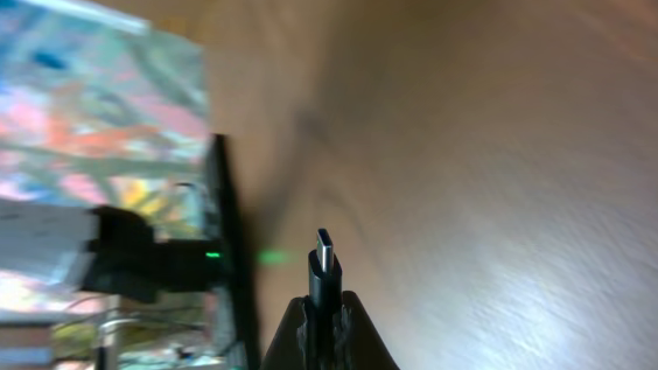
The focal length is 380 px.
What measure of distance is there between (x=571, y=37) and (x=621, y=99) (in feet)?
0.124

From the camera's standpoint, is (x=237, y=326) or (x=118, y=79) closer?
(x=237, y=326)

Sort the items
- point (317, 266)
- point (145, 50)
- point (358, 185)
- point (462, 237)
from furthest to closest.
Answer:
1. point (145, 50)
2. point (358, 185)
3. point (462, 237)
4. point (317, 266)

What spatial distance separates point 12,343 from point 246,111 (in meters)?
1.541

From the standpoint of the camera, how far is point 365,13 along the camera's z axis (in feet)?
0.999

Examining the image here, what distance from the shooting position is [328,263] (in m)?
0.086

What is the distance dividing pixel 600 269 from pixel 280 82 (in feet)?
1.145

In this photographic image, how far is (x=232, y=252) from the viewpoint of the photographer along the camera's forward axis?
440mm

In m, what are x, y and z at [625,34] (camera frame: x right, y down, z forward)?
(0.118, -0.060, 0.156)

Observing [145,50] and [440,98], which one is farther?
[145,50]

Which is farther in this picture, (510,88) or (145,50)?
(145,50)

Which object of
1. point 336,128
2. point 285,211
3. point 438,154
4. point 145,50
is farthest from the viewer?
point 145,50

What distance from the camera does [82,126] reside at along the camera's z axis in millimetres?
910

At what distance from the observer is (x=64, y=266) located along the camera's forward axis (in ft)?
1.132

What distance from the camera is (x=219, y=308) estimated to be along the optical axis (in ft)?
1.392

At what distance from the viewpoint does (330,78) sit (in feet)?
1.104

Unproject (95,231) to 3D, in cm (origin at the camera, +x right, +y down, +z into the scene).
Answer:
(-23.0, 4.6, 36.1)

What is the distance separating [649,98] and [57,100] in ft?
3.387

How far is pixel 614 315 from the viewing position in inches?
5.76

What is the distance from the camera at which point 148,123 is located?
0.954m

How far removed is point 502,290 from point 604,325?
43mm

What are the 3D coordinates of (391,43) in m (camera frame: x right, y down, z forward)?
(0.044, -0.101, 0.274)

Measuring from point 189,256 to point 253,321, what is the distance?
3.98 inches
